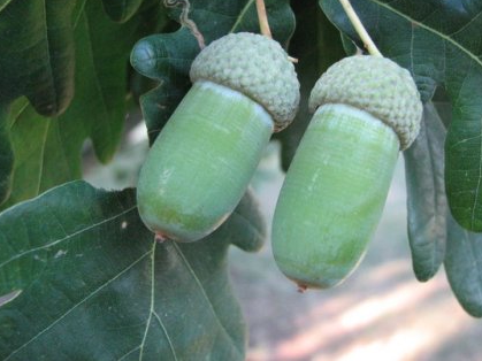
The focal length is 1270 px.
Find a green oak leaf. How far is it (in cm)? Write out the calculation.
Location: (83, 113)
Opposite edges: (0, 209), (134, 18)
Size in pixels = sqrt((134 - 0)^2 + (209 - 18)^2) = 233 px
Actual size ≈ 4.3 cm
Distance = focal length * actual size / size in pixels = 1270 * 4.3 / 233 = 23.4 cm
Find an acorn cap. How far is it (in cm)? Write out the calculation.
Location: (373, 92)
Opposite edges: (324, 73), (421, 114)
Size in pixels = sqrt((421 - 324)^2 + (114 - 73)^2) = 105 px
Actual size ≈ 1.4 cm
Distance = focal length * actual size / size in pixels = 1270 * 1.4 / 105 = 16.9 cm
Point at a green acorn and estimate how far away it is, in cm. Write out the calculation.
Location: (343, 168)
Opposite edges: (299, 285), (384, 60)
Size in pixels = sqrt((384 - 299)^2 + (285 - 60)^2) = 241 px
Actual size ≈ 3.1 cm
Distance = focal length * actual size / size in pixels = 1270 * 3.1 / 241 = 16.3 cm
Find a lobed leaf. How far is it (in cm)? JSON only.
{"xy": [200, 28], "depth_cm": 19.2}
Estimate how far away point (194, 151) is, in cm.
16.3
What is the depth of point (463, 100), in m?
0.198
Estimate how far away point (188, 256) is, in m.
0.207
